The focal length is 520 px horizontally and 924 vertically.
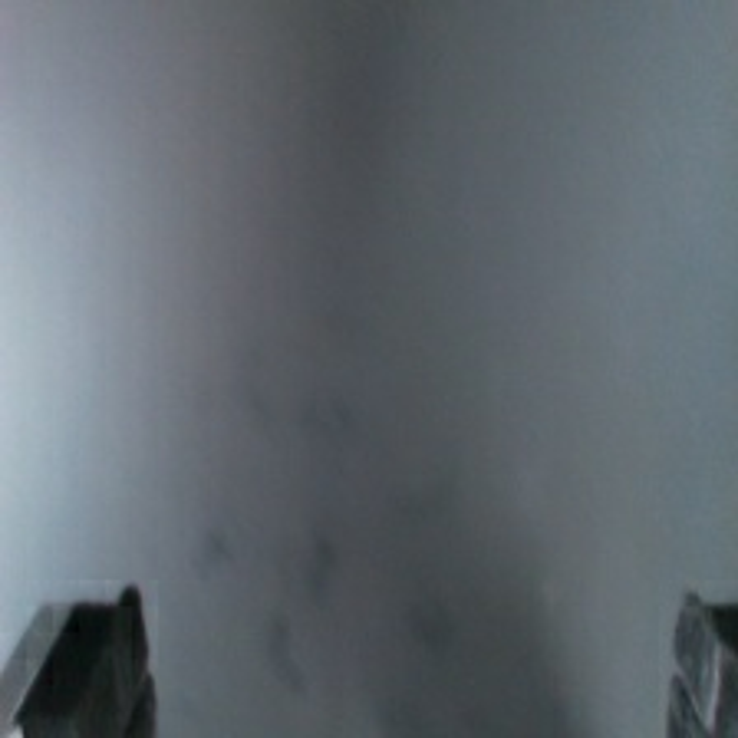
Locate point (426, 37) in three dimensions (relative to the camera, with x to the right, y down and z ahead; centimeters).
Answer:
(1.5, -5.2, 14.7)

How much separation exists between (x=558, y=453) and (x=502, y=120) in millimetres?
69

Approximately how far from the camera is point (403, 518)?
187 millimetres

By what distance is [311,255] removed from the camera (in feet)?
0.53

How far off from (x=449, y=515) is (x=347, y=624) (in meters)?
0.05

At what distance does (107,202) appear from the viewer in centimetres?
15.8

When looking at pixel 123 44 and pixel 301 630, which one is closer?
pixel 123 44

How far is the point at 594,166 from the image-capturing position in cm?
15.6

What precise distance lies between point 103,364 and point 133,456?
20mm

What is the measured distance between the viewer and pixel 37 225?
15.9cm

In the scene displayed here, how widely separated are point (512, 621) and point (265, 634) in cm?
9.4

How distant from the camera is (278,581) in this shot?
0.19m

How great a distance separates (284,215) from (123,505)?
0.09 m

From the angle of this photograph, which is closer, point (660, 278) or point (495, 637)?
point (660, 278)

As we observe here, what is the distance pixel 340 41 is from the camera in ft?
0.48

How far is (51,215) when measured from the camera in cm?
15.9

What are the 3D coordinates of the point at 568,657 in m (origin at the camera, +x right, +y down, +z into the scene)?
(0.075, 0.064, 0.201)

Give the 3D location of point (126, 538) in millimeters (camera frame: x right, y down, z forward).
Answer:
(-88, 35, 187)

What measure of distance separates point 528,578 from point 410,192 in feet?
0.31

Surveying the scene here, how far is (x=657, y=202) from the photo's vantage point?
0.521 feet
